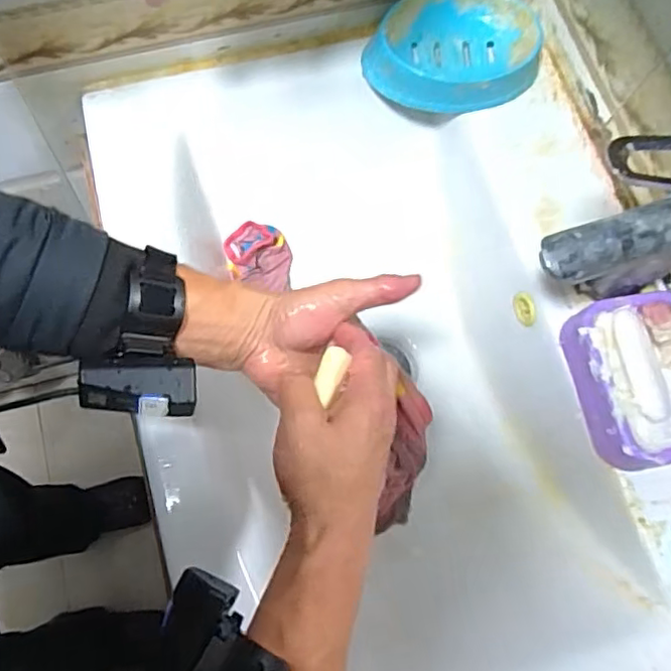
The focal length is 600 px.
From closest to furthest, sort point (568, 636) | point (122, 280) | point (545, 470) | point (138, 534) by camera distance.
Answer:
point (122, 280), point (568, 636), point (545, 470), point (138, 534)

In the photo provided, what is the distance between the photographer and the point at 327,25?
57.1cm

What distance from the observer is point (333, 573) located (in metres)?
0.293

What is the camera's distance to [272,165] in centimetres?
59.2

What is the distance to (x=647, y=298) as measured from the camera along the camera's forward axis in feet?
1.621

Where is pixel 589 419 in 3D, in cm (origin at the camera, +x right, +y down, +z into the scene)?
(18.8, 6.4, 48.5)

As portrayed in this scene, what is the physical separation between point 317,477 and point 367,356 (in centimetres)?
8.8

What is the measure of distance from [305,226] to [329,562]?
0.395 m

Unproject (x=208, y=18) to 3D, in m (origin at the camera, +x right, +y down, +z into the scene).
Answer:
(-0.113, -0.277, 0.515)

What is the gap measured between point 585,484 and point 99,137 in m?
0.541

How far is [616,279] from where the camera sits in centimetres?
50.2

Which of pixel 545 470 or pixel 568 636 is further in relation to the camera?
pixel 545 470

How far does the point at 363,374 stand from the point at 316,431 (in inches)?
2.03

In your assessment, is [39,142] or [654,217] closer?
[654,217]

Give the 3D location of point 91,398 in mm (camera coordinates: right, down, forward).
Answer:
(-146, 38, 341)

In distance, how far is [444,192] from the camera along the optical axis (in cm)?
59.4

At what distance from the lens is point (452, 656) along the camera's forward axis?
45.9 centimetres

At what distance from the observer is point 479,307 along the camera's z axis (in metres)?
0.616

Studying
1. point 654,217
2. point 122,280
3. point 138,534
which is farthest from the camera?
point 138,534

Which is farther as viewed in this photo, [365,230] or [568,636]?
[365,230]

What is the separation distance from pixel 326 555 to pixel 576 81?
0.509 m

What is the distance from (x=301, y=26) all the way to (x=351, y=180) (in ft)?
0.488

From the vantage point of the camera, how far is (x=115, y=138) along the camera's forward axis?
1.787ft
